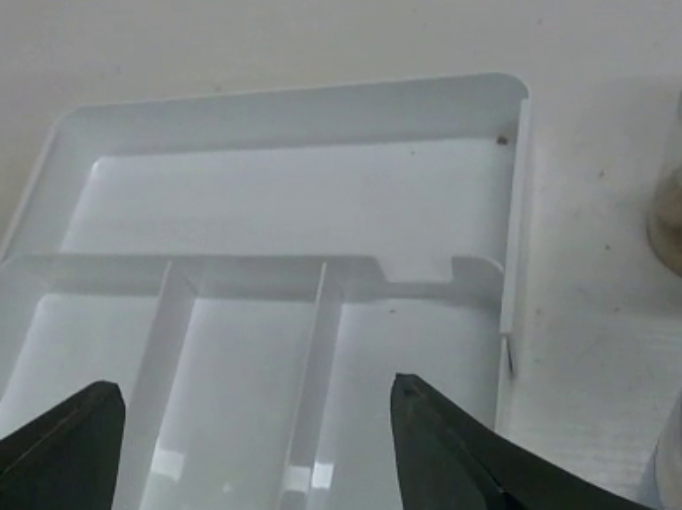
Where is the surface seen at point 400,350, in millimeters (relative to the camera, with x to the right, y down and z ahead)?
(26, 44, 317)

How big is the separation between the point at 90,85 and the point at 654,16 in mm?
355

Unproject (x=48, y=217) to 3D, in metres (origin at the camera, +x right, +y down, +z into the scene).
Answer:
(-0.171, -0.022, 0.396)

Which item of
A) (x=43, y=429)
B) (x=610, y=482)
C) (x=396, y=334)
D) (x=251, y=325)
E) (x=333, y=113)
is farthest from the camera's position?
(x=333, y=113)

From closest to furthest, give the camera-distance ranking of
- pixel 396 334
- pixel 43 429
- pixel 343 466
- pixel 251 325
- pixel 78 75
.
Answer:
pixel 43 429, pixel 343 466, pixel 396 334, pixel 251 325, pixel 78 75

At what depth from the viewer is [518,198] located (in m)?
0.298

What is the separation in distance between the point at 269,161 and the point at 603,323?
0.198m

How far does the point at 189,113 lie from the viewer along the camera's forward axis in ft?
1.303

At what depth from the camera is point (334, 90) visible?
1.188 feet

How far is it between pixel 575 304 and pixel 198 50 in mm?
302

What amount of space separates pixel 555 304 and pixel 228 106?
20.1 centimetres

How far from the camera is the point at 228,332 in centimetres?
34.6

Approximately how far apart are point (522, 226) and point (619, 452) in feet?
0.320

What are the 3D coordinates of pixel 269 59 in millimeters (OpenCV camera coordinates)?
(-46, -124, 449)

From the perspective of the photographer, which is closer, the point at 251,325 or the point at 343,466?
the point at 343,466

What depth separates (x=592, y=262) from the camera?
322 millimetres

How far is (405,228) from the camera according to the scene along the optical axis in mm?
353

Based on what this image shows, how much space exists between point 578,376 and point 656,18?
0.679 ft

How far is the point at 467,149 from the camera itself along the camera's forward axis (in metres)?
0.370

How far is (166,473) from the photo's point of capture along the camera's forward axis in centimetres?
31.4

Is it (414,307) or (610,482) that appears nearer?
(610,482)

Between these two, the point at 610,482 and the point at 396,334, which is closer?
the point at 610,482

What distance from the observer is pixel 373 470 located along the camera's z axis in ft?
0.958
